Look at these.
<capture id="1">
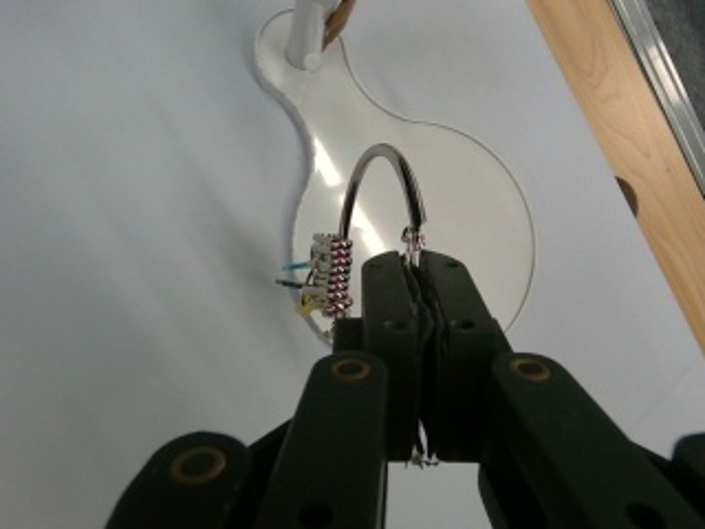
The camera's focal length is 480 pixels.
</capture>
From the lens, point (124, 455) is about 28.8 cm away.
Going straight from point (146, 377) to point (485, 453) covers 26.1 cm.
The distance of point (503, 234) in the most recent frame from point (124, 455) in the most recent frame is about 27.7 cm.
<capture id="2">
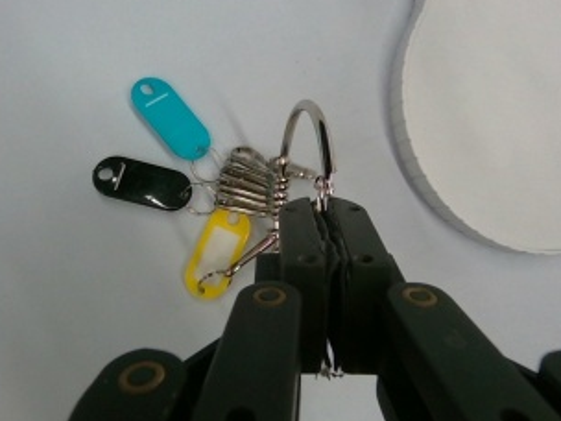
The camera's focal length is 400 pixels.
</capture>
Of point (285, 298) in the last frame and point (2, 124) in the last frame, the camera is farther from point (2, 124) in the last frame.
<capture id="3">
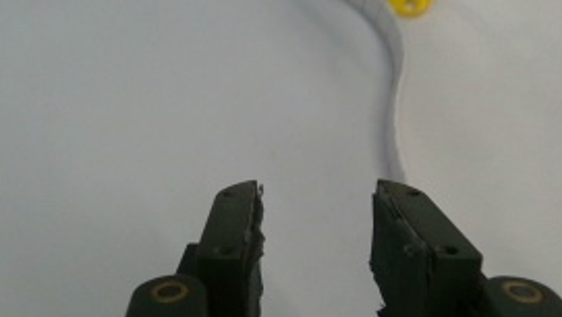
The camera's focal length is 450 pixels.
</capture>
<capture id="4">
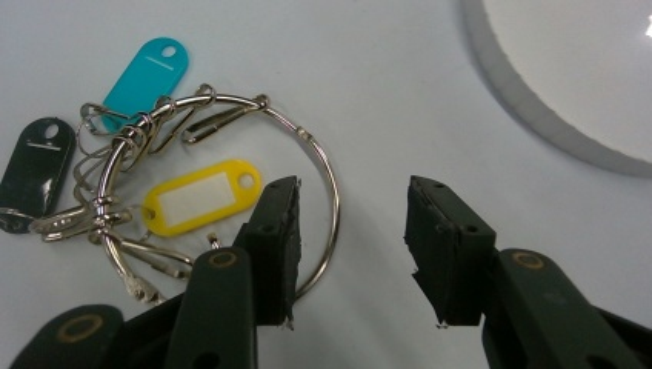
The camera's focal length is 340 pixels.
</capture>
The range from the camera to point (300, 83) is 14.7 cm.
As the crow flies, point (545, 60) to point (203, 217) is 15.7 cm.
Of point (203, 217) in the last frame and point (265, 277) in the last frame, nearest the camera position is point (265, 277) in the last frame.
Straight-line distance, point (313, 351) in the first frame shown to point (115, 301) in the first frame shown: 12.3 cm.
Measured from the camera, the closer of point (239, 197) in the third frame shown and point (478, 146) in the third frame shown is point (239, 197) in the third frame shown.
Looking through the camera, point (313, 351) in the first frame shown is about 31.1 cm away.
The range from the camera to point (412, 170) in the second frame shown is 21.3 cm.
